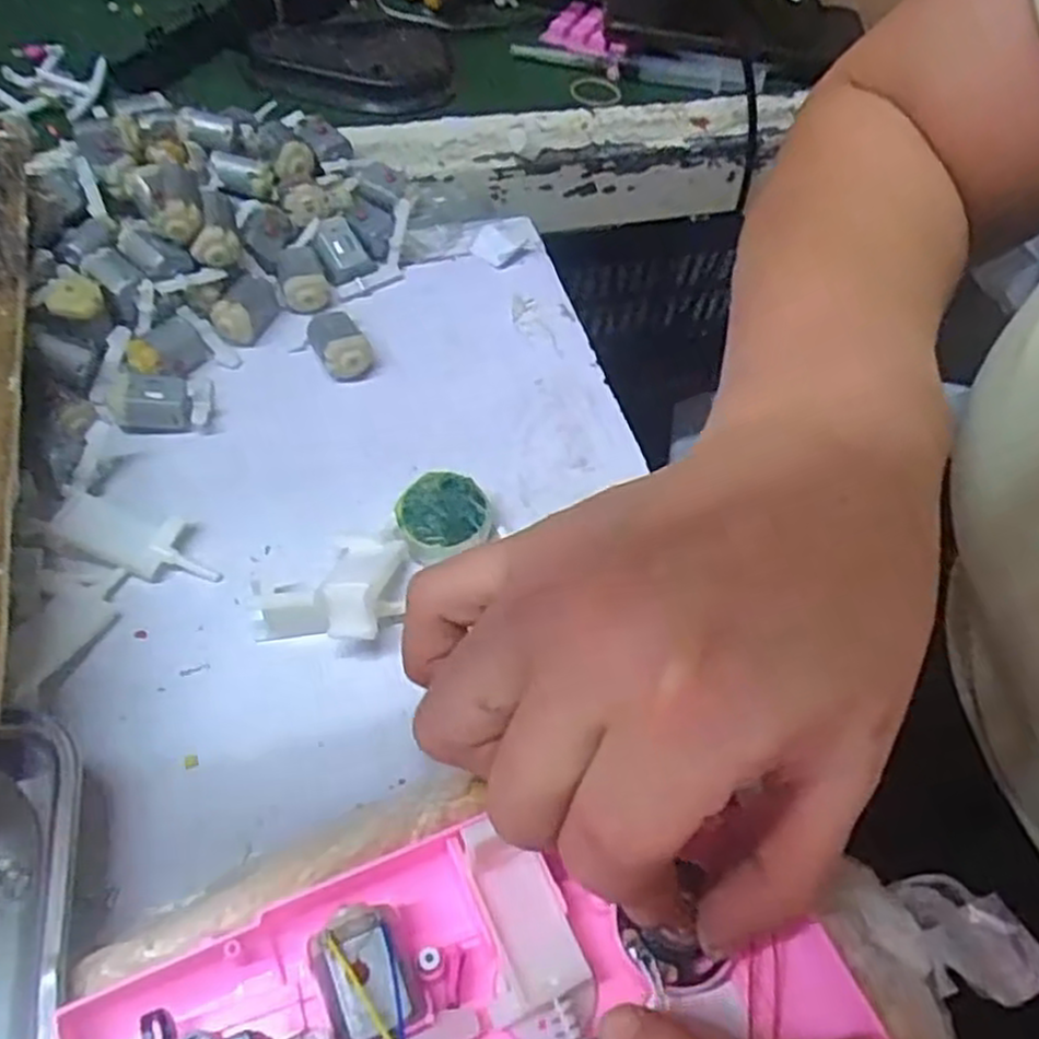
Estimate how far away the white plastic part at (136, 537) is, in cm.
29.2
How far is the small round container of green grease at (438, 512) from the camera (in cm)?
30.5
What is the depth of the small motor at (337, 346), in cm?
35.2
